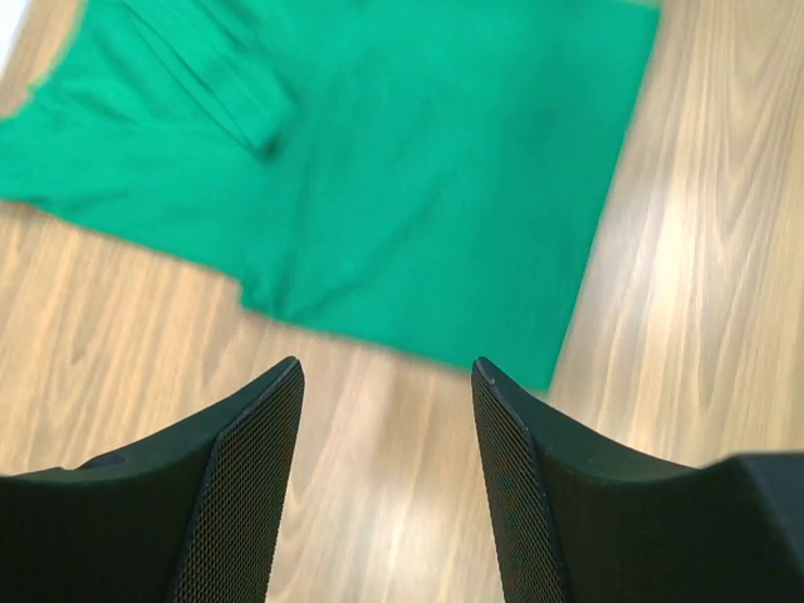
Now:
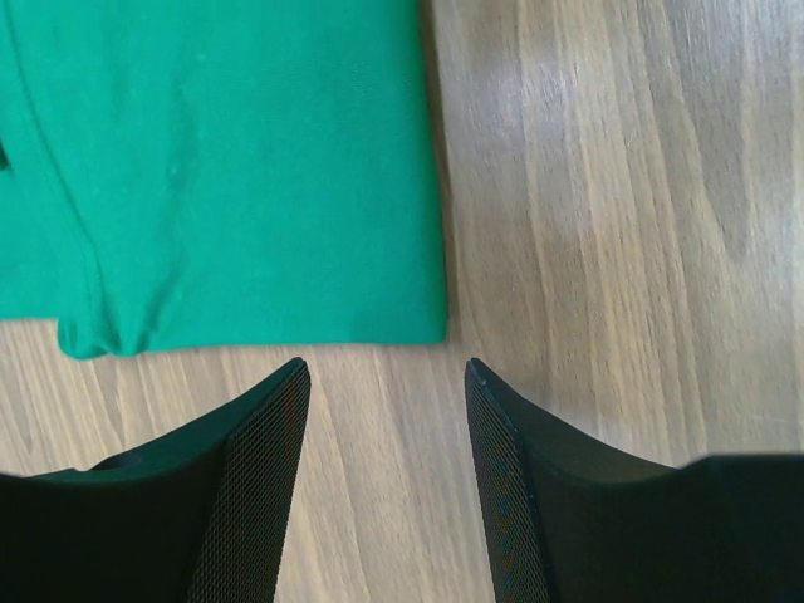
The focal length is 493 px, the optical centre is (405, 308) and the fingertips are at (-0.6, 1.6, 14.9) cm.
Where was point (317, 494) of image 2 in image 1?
[385, 473]
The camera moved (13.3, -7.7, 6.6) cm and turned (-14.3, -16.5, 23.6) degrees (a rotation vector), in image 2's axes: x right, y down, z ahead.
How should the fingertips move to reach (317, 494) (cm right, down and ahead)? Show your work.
In image 1: (385, 473)
Lens distortion: small
Without the rotation = (385, 473) rotated by (14.3, 16.5, -23.6) degrees = (567, 316)
Disparity in x = 567 − 317 = 250 px
Pixels from centre = 567 − 405 = 162 px
Depth = (focal length × move right − pixels from centre × move ahead) ÷ disparity = (493 × 13.3 − 162 × 6.6) ÷ 250 = (6556.9 − 1069.2) ÷ 250 = 5487.7 ÷ 250 = 22.0 cm
Right of the camera = (x − centre x) × depth ÷ focal length = (317 − 405) × 22.0 ÷ 493 = -3.9 cm
Down from the camera = (y − centre y) × depth ÷ focal length = (494 − 308) × 22.0 ÷ 493 = 8.3 cm
From the fingertips = (right, down, depth) − fingertips = (-3.9, 8.3, 22.0) − (-0.6, 1.6, 14.9) = (-3.3, 6.7, 7.1) cm
Would the fingertips close on that exact spot? no
